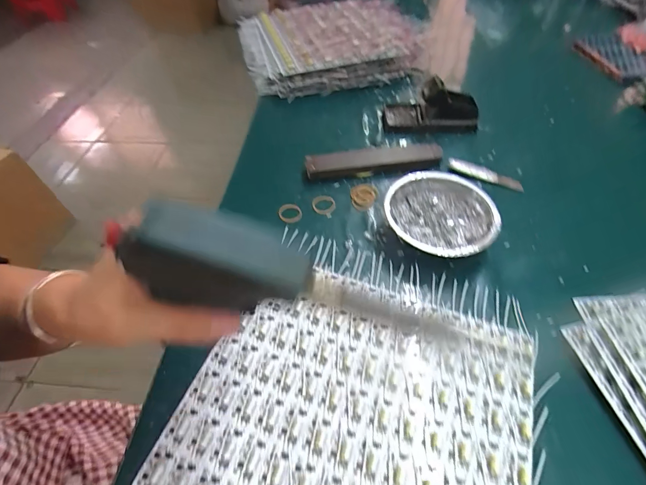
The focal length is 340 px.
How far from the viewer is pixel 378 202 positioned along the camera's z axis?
0.452 m

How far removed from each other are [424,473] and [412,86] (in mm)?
671

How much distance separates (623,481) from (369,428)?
202 millimetres

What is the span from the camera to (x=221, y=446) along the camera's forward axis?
28.1 centimetres

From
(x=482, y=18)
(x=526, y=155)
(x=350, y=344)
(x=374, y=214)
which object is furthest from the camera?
(x=482, y=18)

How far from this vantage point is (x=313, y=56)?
0.632 m

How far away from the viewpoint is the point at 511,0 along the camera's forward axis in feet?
3.293

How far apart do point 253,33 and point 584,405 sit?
2.719ft

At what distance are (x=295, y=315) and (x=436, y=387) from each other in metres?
0.151

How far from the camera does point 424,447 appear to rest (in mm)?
279

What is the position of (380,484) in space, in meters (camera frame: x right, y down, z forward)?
(0.045, 0.190, 0.265)

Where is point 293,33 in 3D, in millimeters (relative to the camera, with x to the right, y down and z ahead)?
(-62, -438, 708)

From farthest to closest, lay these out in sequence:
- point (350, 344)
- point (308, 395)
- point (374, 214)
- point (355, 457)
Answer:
point (374, 214) > point (350, 344) > point (308, 395) > point (355, 457)

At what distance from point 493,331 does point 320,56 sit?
55.9 cm

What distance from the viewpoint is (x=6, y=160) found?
3.627ft

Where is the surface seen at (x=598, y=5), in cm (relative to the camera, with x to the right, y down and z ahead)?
(77.2, -66.1, 94.0)

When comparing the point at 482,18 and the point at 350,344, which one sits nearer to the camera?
the point at 350,344

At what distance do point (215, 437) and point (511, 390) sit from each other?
0.264 meters

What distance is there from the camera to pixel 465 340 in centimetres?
33.0

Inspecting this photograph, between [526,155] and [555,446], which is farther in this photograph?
[526,155]

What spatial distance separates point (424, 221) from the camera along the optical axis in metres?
0.428

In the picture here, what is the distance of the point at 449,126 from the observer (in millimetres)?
549

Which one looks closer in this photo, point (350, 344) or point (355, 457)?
point (355, 457)
